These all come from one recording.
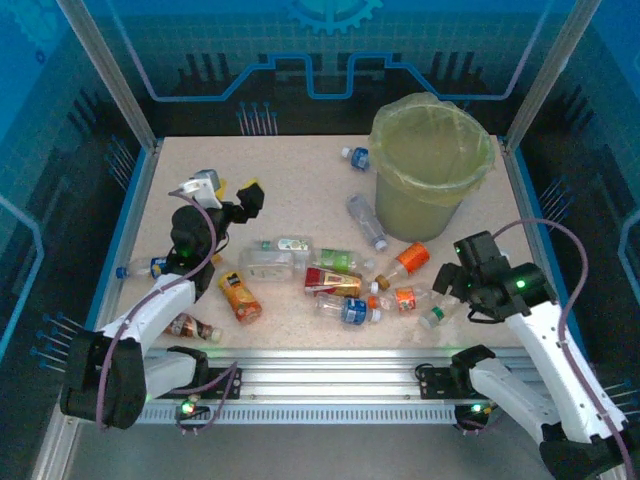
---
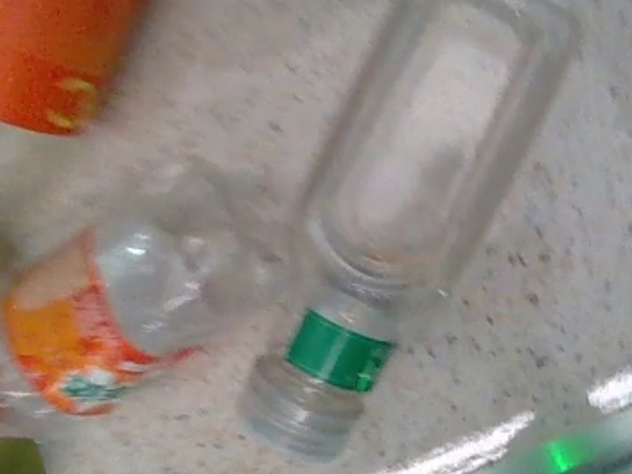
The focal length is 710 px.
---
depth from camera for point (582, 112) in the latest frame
Depth: 0.245 m.

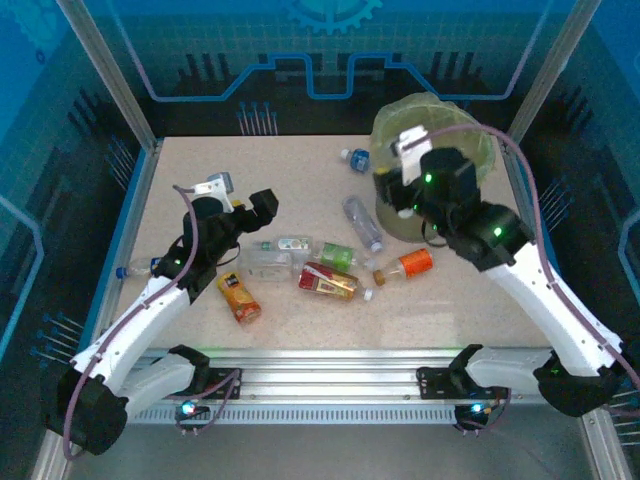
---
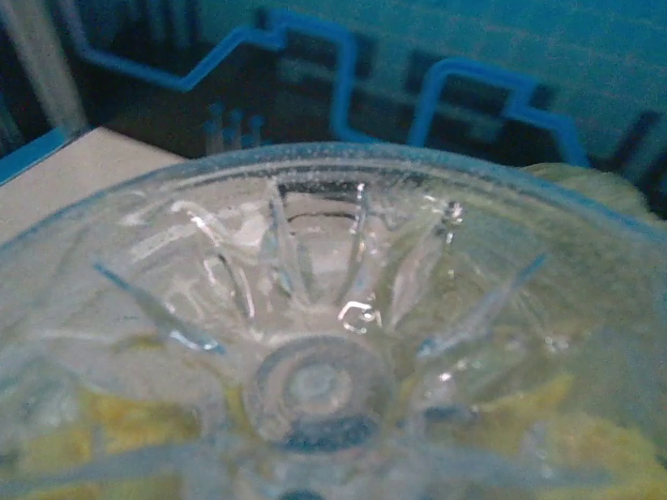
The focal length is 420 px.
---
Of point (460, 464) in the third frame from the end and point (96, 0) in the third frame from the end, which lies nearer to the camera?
That would be point (96, 0) in the third frame from the end.

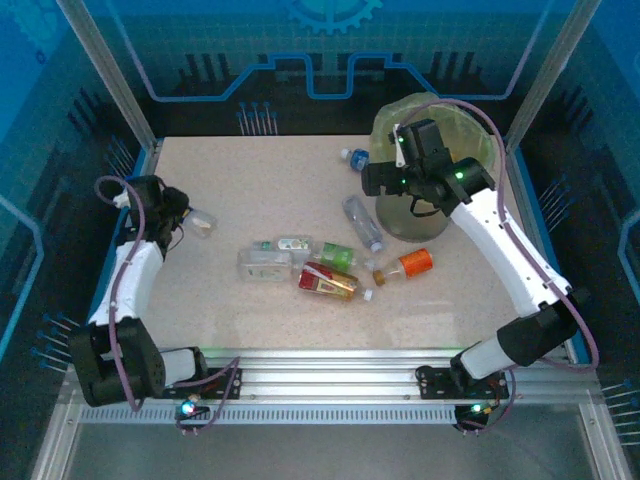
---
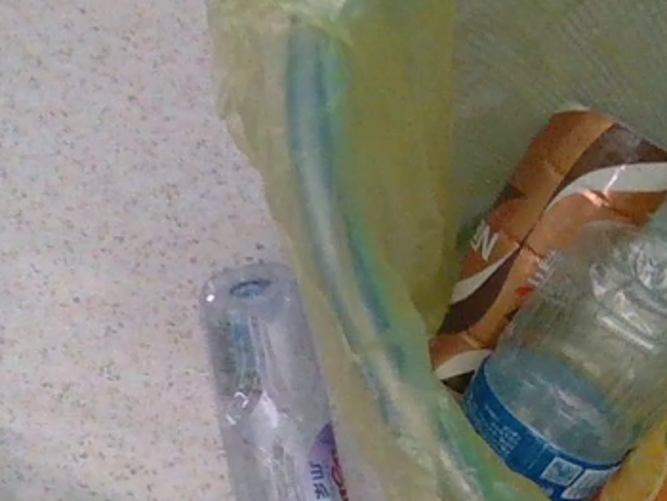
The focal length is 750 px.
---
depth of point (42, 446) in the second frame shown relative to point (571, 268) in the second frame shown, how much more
It's 0.044 m farther away.

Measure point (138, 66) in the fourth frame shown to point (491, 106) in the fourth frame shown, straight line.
Somewhere around 0.558 m.

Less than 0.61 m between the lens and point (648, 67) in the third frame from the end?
Yep

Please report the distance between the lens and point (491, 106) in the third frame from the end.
About 0.510 m.

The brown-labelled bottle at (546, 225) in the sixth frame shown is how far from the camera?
Approximately 0.317 m.

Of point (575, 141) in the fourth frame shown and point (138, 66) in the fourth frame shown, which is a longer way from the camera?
It would be point (138, 66) in the fourth frame shown.

